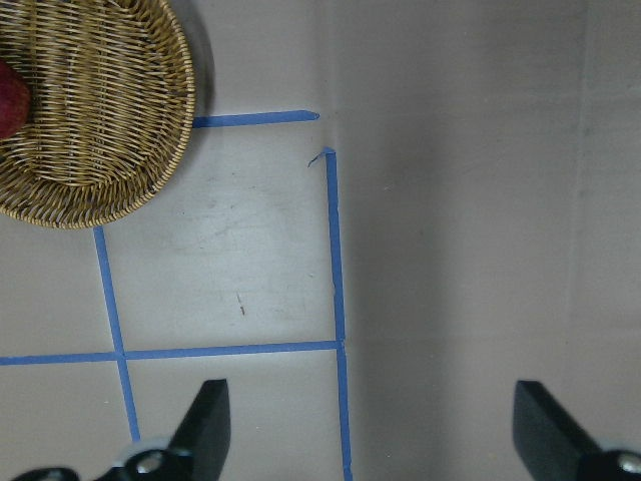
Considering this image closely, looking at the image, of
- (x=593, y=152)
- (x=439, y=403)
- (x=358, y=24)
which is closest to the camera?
(x=358, y=24)

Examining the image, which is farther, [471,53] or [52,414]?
[52,414]

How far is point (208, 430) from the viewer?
126 mm

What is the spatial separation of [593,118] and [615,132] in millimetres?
27

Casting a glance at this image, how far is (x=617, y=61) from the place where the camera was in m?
0.427

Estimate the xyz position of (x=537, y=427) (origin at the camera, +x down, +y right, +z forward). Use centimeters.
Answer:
(5.1, 5.9, 12.7)

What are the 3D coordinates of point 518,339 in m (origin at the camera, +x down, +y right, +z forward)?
(0.102, 0.205, 0.489)

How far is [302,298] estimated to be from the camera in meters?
0.480

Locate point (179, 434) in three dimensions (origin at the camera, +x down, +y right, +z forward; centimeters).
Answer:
(4.8, -3.6, 11.6)

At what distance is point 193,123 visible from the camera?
1.440 feet

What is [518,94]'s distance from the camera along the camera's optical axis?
0.432 metres

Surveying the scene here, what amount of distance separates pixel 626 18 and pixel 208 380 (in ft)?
1.770

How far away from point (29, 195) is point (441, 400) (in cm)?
46.4

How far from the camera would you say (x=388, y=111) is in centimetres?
43.5

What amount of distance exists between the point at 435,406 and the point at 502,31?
15.06 inches

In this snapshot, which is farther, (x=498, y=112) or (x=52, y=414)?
(x=52, y=414)

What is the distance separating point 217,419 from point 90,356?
16.87 inches

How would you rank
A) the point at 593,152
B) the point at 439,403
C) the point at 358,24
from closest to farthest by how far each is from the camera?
the point at 358,24 → the point at 593,152 → the point at 439,403

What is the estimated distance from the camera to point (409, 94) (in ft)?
1.416

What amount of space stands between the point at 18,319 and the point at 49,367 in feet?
0.200

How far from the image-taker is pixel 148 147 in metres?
0.436

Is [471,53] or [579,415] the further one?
[579,415]

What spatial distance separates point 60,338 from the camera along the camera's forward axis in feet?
1.614
